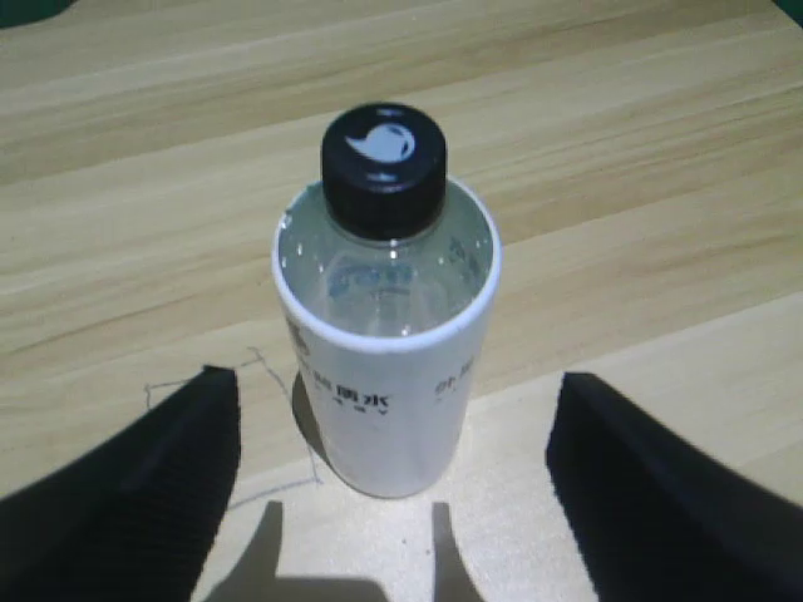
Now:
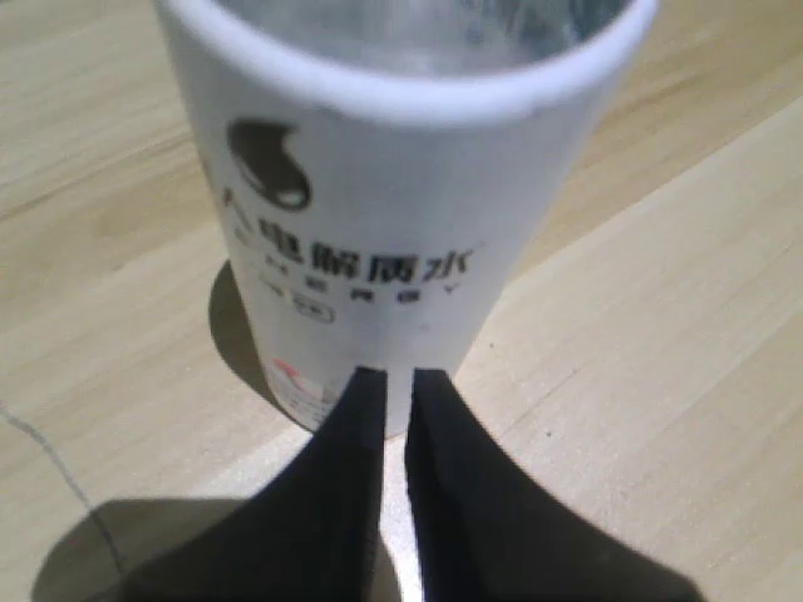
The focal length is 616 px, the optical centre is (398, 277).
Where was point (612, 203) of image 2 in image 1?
[689, 318]
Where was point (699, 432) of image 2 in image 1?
hidden
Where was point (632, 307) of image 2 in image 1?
[685, 396]
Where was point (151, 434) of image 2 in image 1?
hidden
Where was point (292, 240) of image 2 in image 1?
moved
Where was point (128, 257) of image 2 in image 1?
hidden
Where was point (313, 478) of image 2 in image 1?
on the gripper
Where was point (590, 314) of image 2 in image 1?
[651, 392]
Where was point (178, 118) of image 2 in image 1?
hidden
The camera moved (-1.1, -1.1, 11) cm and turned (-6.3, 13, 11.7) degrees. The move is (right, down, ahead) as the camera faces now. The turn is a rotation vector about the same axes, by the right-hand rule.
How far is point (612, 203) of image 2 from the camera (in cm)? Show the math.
Match in image 1: (689, 318)
Lens distortion: small
Without the rotation = (689, 318) rotated by (6.3, -13, -11.7) degrees = (529, 208)
Parallax in x = 529 - 612 = -83 px
Pixels from centre = 529 - 398 = 131 px
Depth = (focal length · move right - pixels from centre · move ahead) / parallax = (616 · (-1.1) - 131 · 11) / (-83) = (-677.6 - 1441) / (-83) = -2118.6 / (-83) = 25.5 cm
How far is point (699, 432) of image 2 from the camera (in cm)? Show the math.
Match in image 1: hidden, so can't triangulate
Estimated depth ≈ 21.1 cm
